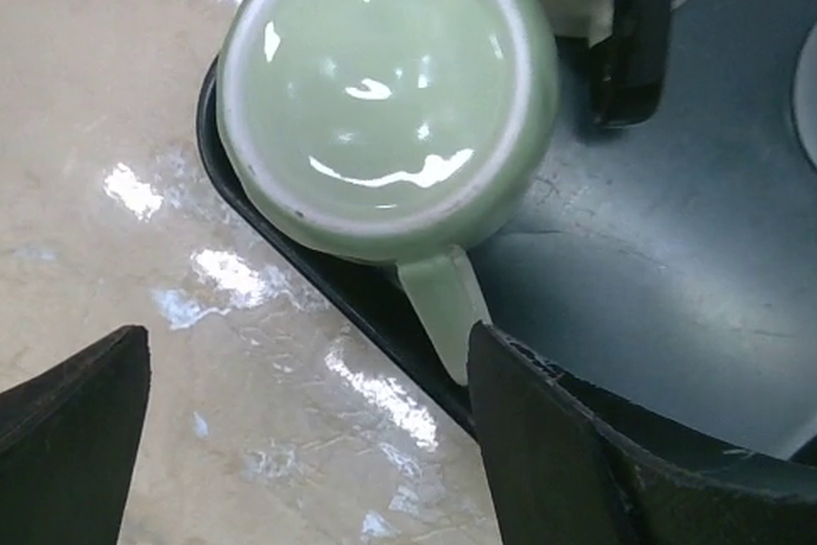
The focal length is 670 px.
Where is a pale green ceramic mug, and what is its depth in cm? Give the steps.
Position in the image: (387, 81)
Edges: (219, 77), (530, 180)
Apparent span = sqrt((530 - 219)^2 + (180 - 77)^2) = 328 px
True span ≈ 7.7 cm
Distance from the camera = focal length * true span / apparent span = 670 * 7.7 / 328 = 15.7 cm
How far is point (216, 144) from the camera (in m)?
0.232
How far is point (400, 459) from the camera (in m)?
0.242
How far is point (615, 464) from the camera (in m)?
0.076
